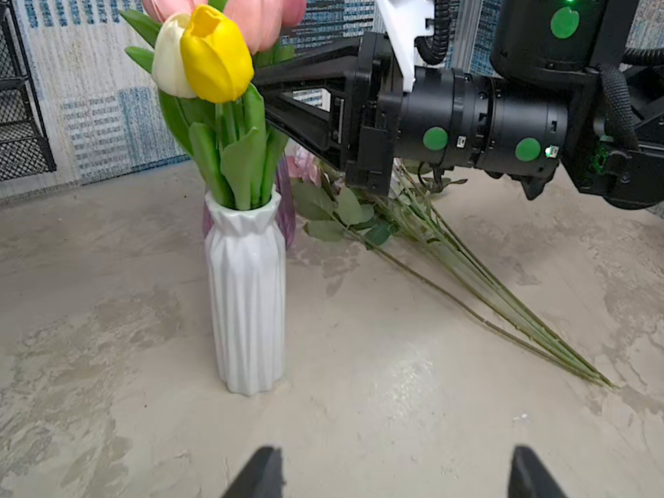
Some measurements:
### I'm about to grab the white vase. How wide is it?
About 5.4 cm.

